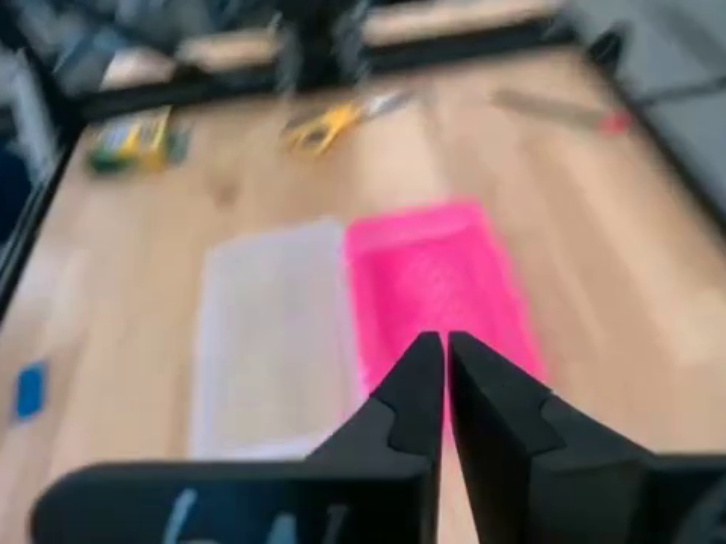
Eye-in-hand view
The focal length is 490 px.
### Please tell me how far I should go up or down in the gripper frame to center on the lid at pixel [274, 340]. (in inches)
Down by 6.3 in.

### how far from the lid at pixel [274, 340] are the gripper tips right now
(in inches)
Around 14.2 in.

